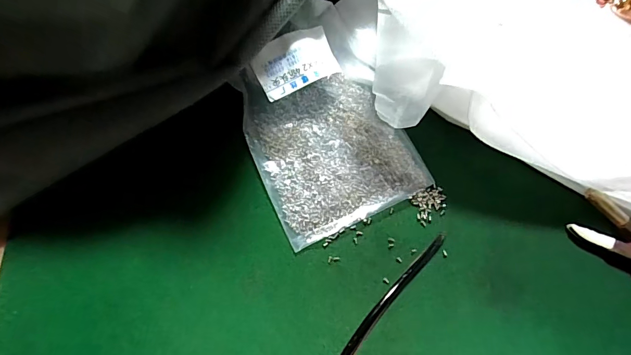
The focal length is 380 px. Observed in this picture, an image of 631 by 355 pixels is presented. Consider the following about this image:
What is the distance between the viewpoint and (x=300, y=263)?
218 mm

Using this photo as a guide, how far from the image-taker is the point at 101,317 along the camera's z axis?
0.685 feet

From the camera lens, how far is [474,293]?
0.728 ft

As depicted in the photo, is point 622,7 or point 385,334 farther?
point 622,7

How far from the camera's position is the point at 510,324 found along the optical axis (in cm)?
21.9

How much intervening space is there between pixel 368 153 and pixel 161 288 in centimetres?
14.0

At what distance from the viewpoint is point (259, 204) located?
22.5 cm

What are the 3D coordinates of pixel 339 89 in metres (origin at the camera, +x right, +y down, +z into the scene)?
(0.015, -0.055, 0.240)

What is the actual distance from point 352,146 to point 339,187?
1.02 inches

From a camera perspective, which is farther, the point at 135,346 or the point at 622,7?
the point at 622,7

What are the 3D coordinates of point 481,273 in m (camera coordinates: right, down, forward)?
(0.097, 0.056, 0.225)

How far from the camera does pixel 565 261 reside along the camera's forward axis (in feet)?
0.754

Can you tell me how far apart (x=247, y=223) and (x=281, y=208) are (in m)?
0.022

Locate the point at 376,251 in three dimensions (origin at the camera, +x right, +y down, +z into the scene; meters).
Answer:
(0.035, 0.043, 0.222)

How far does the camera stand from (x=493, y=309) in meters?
0.220

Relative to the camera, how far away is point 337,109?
236 mm

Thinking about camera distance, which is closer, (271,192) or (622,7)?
(271,192)

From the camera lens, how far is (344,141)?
0.230m

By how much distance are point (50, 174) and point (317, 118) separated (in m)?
0.147

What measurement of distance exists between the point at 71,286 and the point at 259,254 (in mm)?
103

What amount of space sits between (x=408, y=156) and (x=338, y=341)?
0.114 metres
